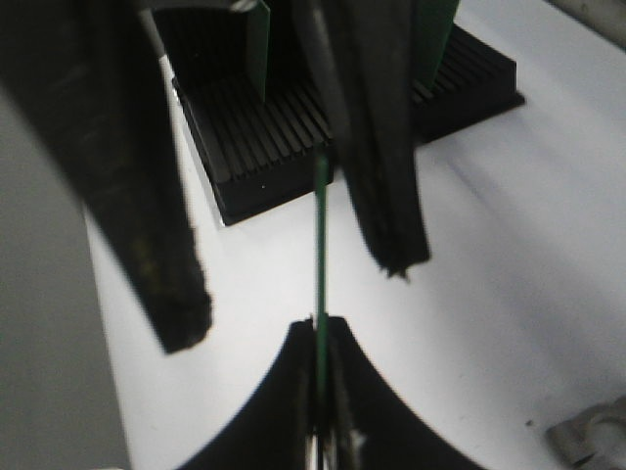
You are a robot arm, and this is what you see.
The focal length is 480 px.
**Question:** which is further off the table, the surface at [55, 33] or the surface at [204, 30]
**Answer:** It's the surface at [55, 33].

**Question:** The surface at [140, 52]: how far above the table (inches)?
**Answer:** It's 9.8in up.

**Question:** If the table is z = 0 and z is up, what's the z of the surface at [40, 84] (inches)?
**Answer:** Its height is 9.9in.

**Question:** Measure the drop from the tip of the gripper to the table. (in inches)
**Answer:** The drop is 7.0in.

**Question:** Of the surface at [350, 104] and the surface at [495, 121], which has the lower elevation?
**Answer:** The surface at [495, 121] is lower.

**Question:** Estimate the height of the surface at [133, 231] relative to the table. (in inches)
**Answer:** It's 9.2in up.

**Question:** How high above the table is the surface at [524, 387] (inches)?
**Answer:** Its height is 0.0in.

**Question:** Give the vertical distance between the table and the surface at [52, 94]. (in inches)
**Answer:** Its height is 9.9in.

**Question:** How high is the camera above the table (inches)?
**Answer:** It's 11.4in up.

